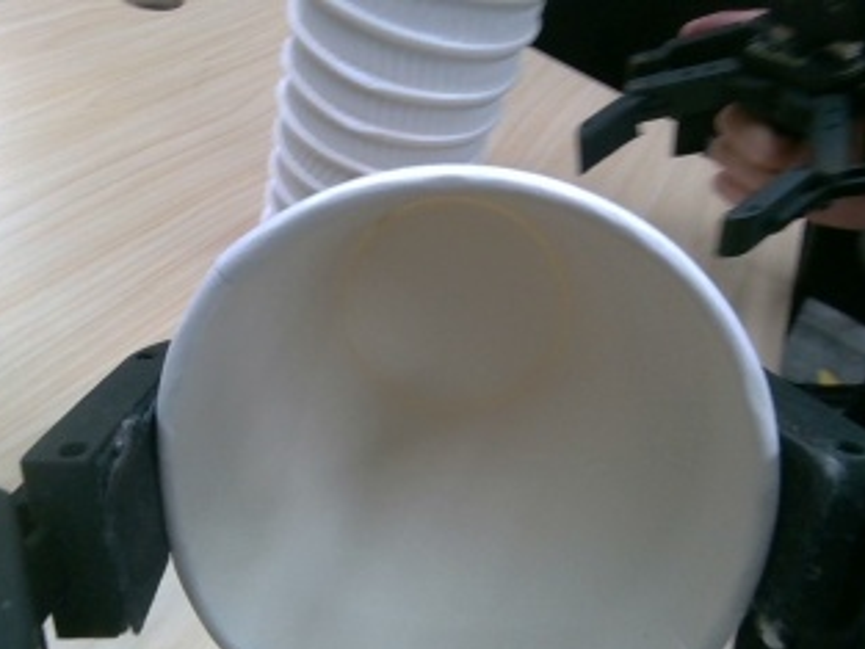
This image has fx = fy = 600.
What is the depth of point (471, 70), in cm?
17.5
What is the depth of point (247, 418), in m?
0.09
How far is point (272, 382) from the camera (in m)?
0.10
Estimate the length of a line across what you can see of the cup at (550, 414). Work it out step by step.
Actual size ≈ 7.2 cm
Endpoints: (158, 414), (772, 414)
Apparent size = 772 − 158 = 614 px
